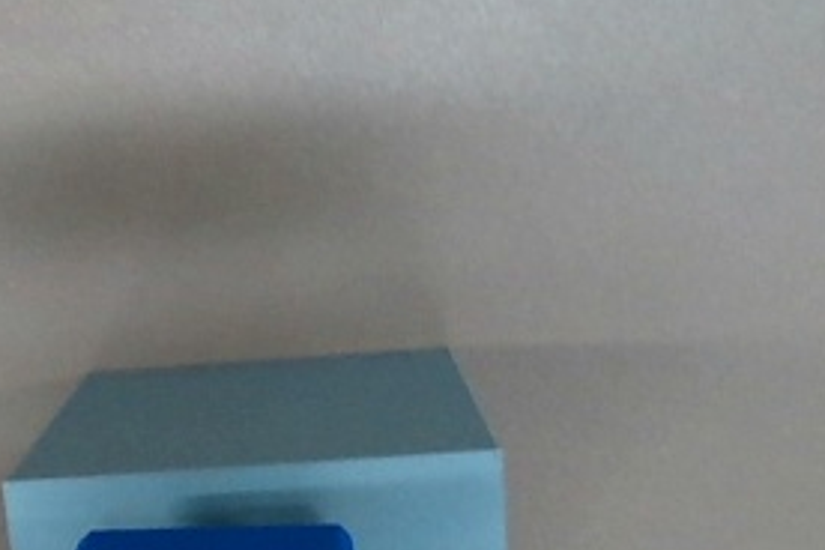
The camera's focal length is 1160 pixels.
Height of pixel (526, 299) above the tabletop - 0 centimetres
